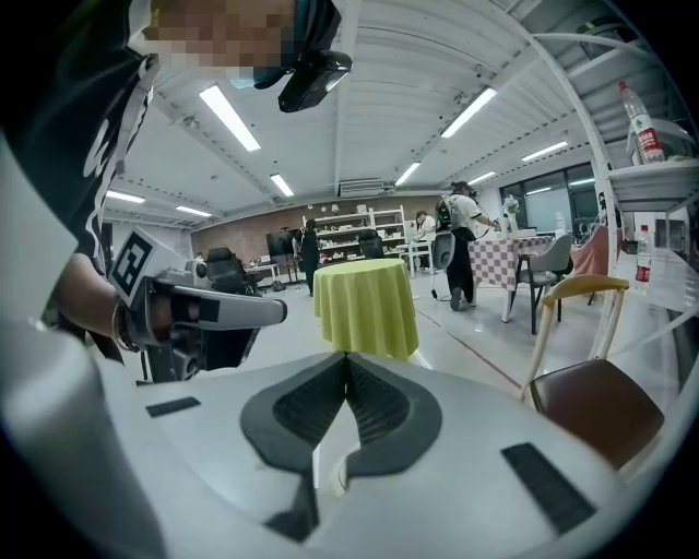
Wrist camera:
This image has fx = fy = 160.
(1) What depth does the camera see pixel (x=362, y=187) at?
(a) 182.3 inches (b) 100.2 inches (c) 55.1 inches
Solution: a
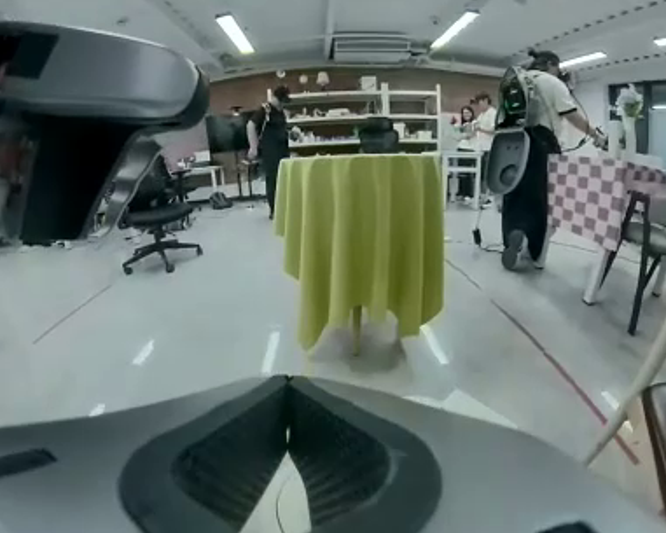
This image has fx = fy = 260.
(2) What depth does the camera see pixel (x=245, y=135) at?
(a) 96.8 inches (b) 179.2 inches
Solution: b
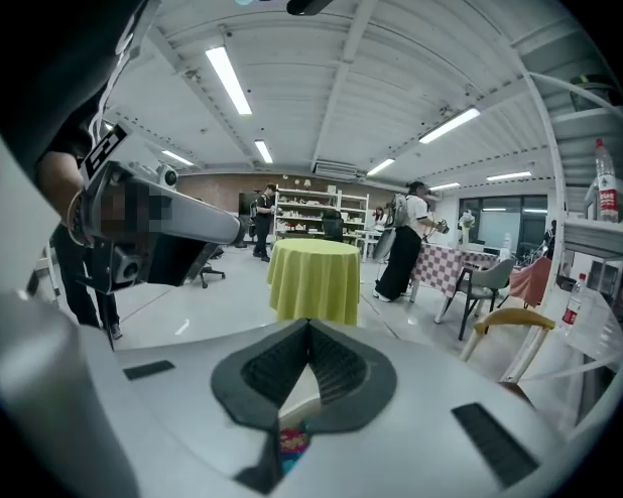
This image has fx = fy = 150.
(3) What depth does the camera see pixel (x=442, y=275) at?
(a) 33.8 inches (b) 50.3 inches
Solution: b
